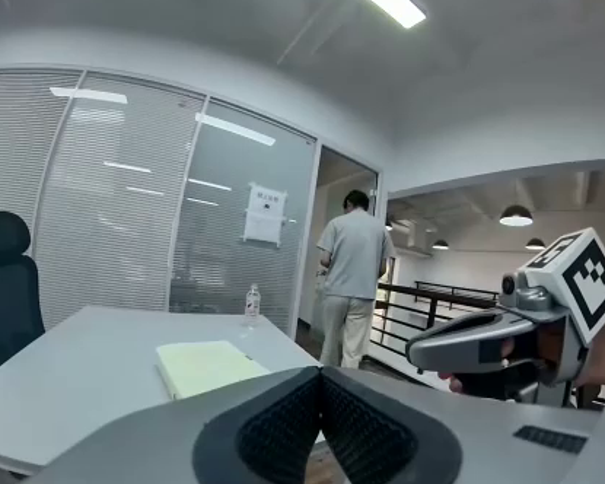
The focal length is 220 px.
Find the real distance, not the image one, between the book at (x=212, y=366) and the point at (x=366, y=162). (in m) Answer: 2.571 meters
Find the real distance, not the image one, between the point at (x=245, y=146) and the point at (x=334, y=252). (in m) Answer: 1.184 meters
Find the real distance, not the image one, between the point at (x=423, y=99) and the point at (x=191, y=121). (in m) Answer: 2.726 meters
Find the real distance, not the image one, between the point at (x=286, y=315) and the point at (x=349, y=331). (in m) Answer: 0.587 meters
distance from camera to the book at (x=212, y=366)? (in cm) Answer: 50.8 centimeters
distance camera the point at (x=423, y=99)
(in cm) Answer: 239.8 centimeters
